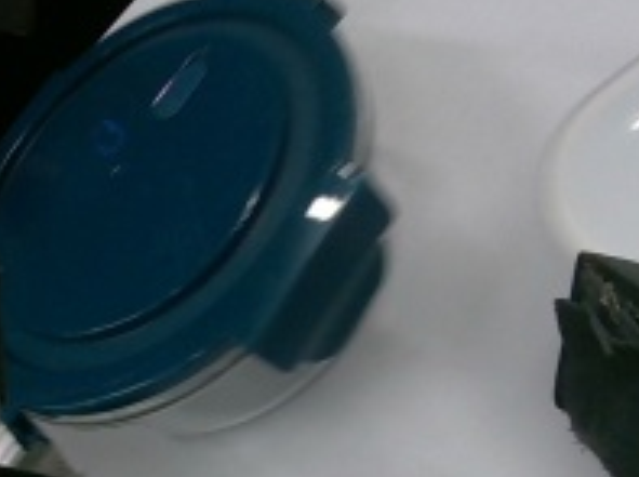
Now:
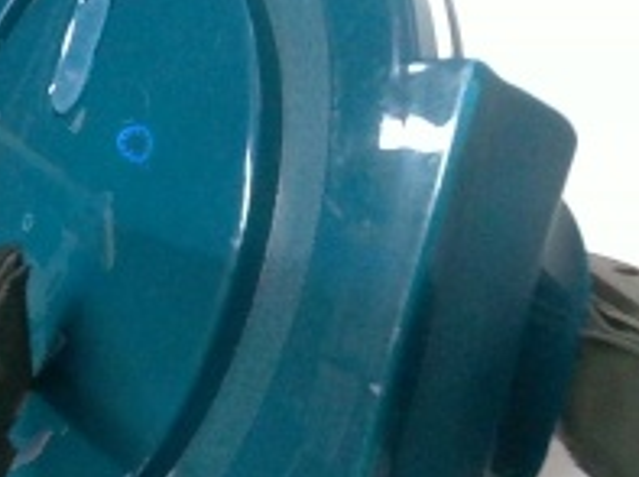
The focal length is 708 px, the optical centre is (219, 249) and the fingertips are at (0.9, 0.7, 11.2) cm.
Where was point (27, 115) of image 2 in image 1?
[132, 106]
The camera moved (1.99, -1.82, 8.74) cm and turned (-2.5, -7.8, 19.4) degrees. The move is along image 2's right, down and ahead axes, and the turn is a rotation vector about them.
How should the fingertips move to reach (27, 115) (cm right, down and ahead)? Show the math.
Same point in image 1: (132, 106)
Lens distortion: small
With the camera's turn undone = (132, 106) rotated by (2.5, 7.8, -19.4) degrees = (179, 97)
Disparity in x = 179 - 27 = 152 px
Pixels from centre = 179 - 219 = -40 px
Depth = (focal length * move right - pixels from centre * move ahead) / disparity = (708 * 1.99 - (-40) * 8.74) / 152 = (1408.92 - (-349.6)) / 152 = 1758.52 / 152 = 11.6 cm
Right of the camera = (x - centre x) * depth / focal length = (27 - 219) * 11.6 / 708 = -3.1 cm
Down from the camera = (y - centre y) * depth / focal length = (115 - 249) * 11.6 / 708 = -2.2 cm
Offset = (right, down, depth) - fingertips = (-3.1, -2.2, 11.6) - (0.9, 0.7, 11.2) = (-4.0, -2.9, 0.4) cm
Would closing now pinch that exact spot? no
